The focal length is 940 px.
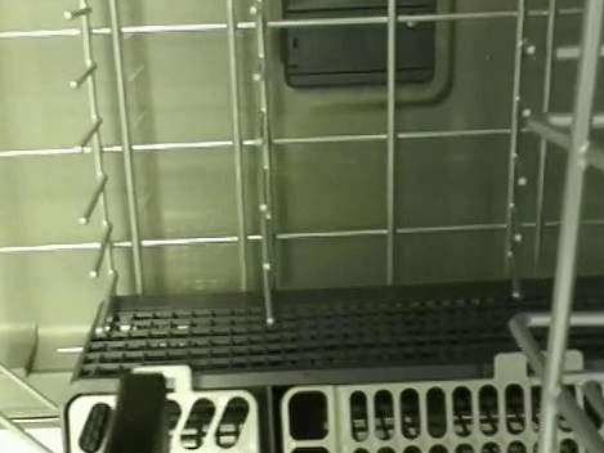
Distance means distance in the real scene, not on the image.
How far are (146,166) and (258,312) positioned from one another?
141 millimetres

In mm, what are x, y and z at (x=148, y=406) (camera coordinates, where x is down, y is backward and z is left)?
(28, -142, 24)

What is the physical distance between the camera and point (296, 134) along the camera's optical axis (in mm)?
613

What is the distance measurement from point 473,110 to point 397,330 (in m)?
0.184

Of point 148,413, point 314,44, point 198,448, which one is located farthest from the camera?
point 314,44

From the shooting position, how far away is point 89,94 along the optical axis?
1.935 ft

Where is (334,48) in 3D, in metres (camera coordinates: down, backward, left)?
(-0.109, -0.598, -0.019)

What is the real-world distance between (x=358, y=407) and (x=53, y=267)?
0.886 ft

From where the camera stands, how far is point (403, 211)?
629mm

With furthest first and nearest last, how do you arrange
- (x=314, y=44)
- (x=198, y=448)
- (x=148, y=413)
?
(x=314, y=44), (x=198, y=448), (x=148, y=413)

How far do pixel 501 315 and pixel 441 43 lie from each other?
0.611 feet

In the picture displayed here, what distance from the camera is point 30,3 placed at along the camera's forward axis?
58.2 cm

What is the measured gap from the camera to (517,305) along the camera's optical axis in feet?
1.742

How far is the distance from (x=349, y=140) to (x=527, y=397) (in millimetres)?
228

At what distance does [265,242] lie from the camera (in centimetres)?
59.0

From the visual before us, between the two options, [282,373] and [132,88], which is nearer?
[282,373]

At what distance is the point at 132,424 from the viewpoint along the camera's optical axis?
0.136m

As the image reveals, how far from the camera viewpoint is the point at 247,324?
0.510 meters

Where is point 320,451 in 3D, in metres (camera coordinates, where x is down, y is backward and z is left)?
(0.107, -0.442, -0.009)

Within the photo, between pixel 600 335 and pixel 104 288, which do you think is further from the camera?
pixel 104 288

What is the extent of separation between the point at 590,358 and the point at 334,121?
0.227 m

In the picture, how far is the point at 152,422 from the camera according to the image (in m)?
0.137
